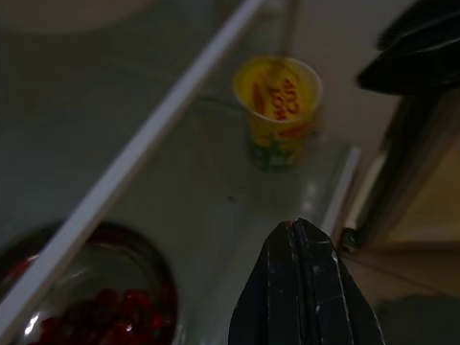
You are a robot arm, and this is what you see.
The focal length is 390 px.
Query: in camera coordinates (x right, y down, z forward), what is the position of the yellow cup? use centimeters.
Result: (0.8, -9.9, 36.4)
